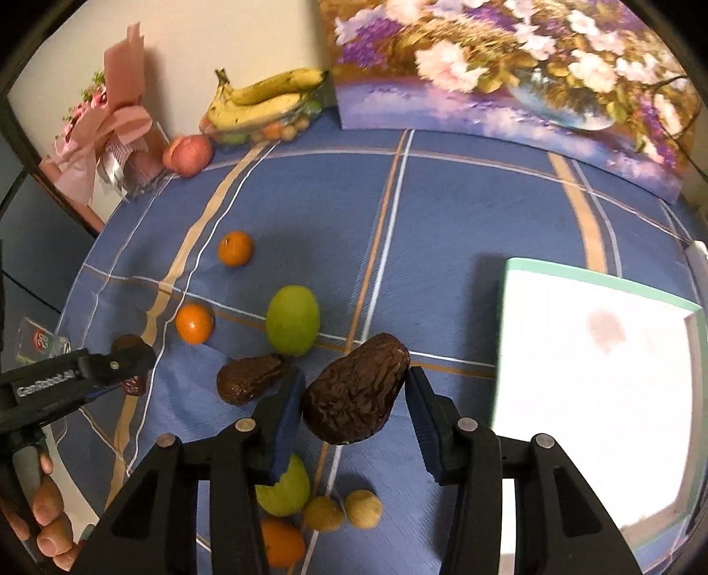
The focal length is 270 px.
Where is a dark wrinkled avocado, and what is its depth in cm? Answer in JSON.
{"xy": [348, 404], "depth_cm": 9.5}
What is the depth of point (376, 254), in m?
0.224
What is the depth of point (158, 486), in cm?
4.4
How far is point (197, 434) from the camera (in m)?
0.183
